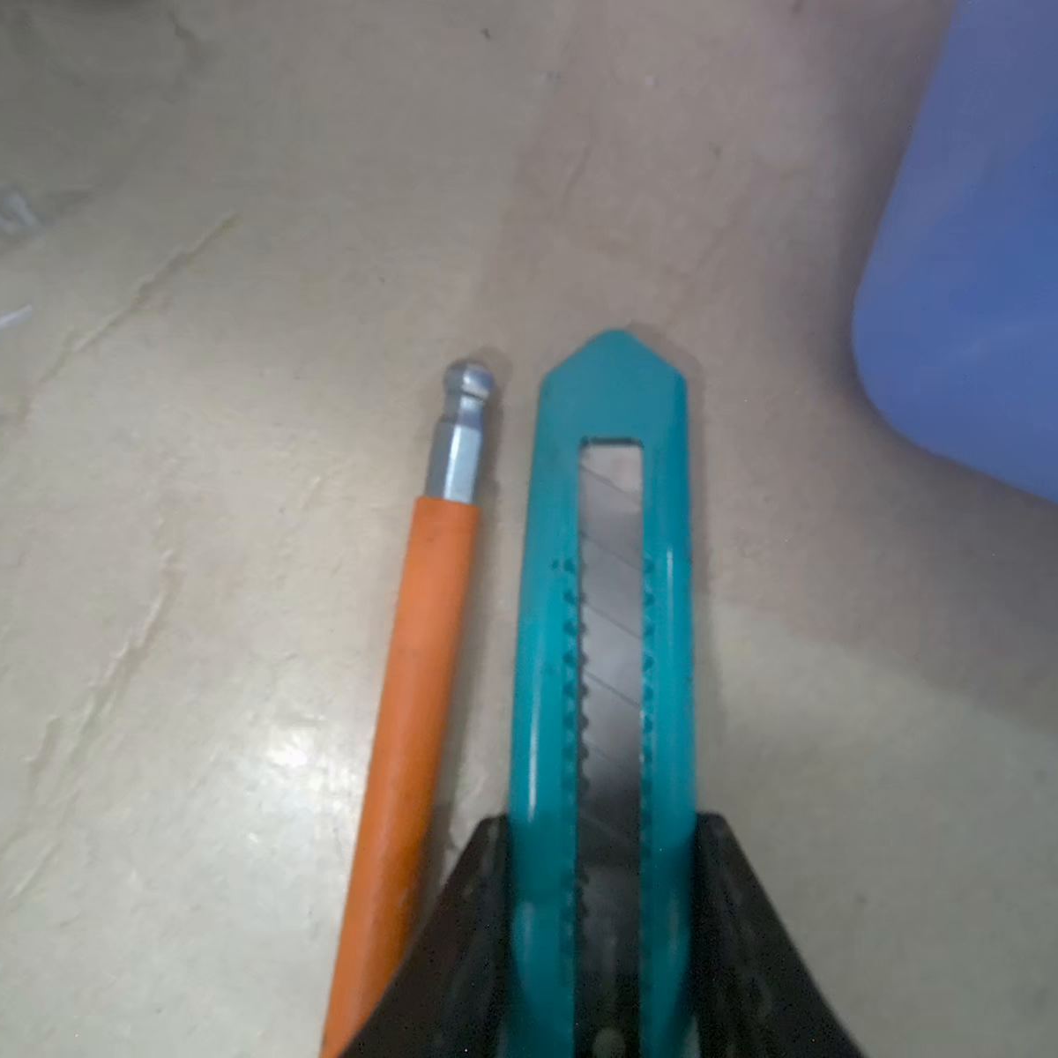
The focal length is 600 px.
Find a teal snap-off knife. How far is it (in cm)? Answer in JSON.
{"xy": [602, 587], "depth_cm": 9.2}
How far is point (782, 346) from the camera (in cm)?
10.4
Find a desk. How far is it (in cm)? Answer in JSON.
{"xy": [955, 825], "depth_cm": 9.9}
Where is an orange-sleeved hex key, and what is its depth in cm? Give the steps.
Location: (419, 697)
Edges: (380, 706), (447, 717)
Apparent size = √((447 − 380)² + (717 − 706)²) = 68 px
True size ≈ 1.0 cm
Distance = focal length × true size / apparent size = 600 × 1.0 / 68 = 8.8 cm
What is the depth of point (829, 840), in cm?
9.9
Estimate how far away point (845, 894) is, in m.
0.10
